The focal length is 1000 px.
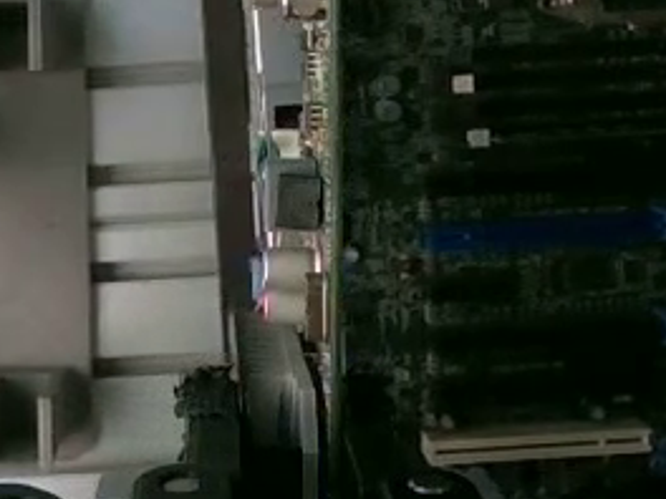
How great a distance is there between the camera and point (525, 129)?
0.39 m

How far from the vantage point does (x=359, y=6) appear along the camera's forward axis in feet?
1.23

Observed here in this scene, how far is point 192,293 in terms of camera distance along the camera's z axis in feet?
1.34

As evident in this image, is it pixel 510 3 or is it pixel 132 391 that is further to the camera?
pixel 132 391

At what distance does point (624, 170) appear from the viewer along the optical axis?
1.301ft

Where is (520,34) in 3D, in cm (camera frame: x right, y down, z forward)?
(7.2, -8.3, 38.4)

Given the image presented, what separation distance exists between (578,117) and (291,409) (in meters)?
0.28

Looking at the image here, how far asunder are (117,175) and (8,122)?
4.9cm

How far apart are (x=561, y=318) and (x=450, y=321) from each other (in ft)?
0.14

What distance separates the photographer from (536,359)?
0.41 m

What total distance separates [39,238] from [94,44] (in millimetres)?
82

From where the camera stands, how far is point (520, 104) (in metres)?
0.39

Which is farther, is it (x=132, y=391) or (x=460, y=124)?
(x=132, y=391)

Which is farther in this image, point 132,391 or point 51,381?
point 132,391

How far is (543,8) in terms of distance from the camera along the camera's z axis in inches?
15.05

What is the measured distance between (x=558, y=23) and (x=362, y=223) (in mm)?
108

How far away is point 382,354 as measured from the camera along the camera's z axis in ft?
1.32

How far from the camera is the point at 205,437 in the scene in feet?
0.43

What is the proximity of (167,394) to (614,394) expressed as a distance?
178mm

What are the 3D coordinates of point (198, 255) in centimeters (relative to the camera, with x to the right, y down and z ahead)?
(-5.6, 0.2, 40.7)

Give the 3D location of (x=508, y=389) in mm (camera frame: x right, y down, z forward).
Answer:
(68, 53, 408)
